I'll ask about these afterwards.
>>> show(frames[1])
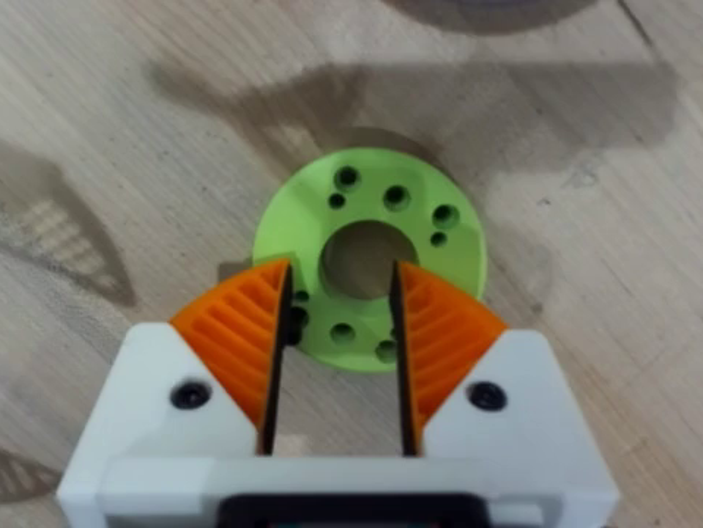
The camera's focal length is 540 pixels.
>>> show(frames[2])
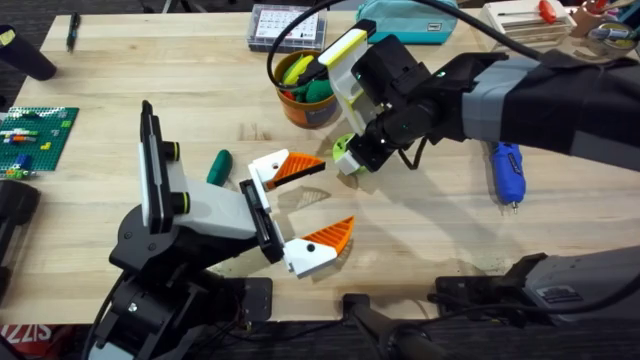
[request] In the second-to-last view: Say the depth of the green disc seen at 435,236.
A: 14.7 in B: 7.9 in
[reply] B
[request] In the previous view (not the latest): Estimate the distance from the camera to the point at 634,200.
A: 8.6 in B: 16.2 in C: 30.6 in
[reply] A
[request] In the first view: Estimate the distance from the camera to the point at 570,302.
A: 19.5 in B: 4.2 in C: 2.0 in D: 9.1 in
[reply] D
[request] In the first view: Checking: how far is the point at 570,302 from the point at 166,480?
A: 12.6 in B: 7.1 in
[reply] B
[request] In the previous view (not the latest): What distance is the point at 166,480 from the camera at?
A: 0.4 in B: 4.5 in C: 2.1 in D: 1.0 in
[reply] B
